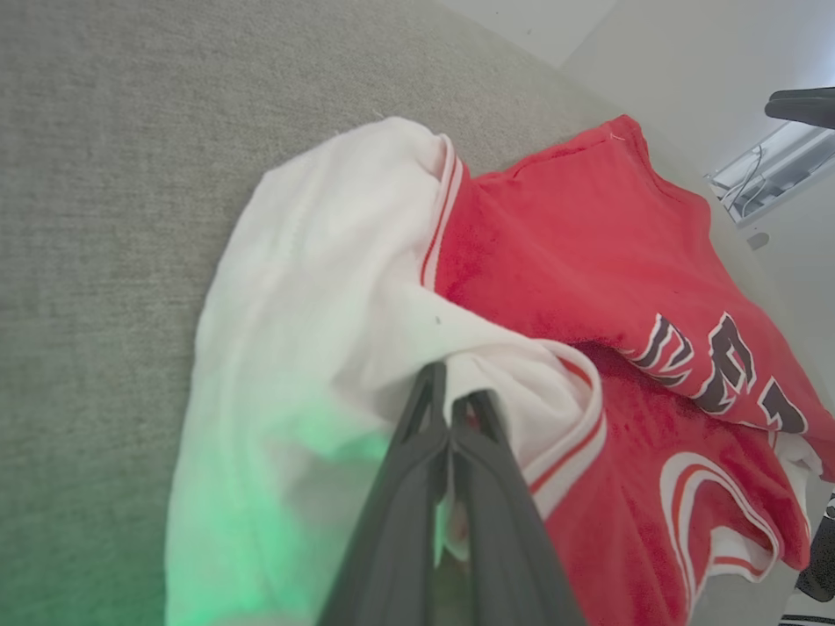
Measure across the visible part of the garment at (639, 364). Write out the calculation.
True size ≈ 23.3 cm
Edges: (536, 154), (742, 574)
Size in the image = √((742 - 536)² + (574 - 154)²) = 468 px
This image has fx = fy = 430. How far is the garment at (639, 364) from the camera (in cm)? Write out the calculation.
Depth = focal length · true size / size in the image = 430 · 23.3 / 468 = 21.4 cm
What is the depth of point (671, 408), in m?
0.211
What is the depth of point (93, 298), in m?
0.098
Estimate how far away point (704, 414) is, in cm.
22.5
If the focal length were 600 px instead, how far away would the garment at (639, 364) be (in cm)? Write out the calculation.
Depth = focal length · true size / size in the image = 600 · 23.3 / 468 = 29.9 cm
